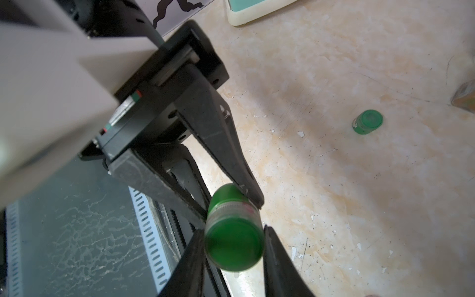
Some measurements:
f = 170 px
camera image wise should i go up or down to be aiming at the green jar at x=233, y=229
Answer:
up
